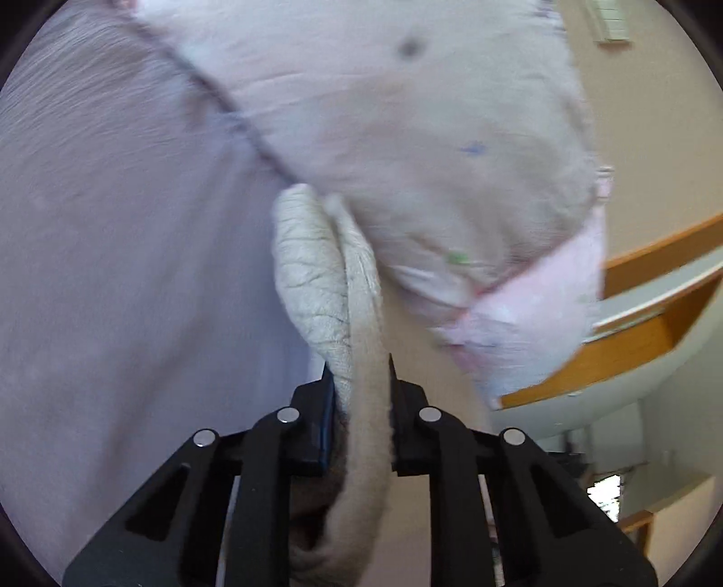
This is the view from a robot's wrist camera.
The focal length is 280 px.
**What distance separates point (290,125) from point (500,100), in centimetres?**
Around 15 centimetres, point to point.

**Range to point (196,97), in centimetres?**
It's roughly 13 centimetres from the lens.

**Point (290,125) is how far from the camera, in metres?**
0.14 metres or so.

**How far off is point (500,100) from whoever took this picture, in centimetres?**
Close to 15 centimetres.

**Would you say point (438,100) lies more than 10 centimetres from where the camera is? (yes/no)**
Yes

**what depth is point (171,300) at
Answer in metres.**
Depth: 0.11 metres.

